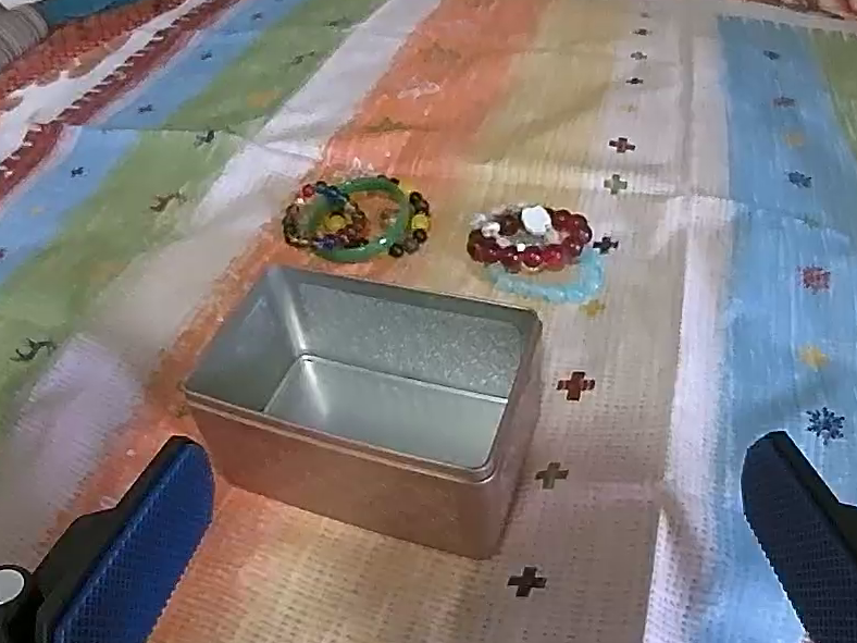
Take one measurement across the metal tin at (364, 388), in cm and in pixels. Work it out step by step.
Real span ~ 11.1 cm
Edge pixels: (330, 516), (392, 286)
Span in the image = sqrt((392 - 330)**2 + (516 - 286)**2) = 238 px
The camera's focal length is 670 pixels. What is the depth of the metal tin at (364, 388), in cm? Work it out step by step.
Depth = focal length * real span / span in the image = 670 * 11.1 / 238 = 31.2 cm
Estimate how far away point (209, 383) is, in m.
0.280
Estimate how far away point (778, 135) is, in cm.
51.9
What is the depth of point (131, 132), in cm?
54.3
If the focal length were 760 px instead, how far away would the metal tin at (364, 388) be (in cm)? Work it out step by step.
Depth = focal length * real span / span in the image = 760 * 11.1 / 238 = 35.4 cm
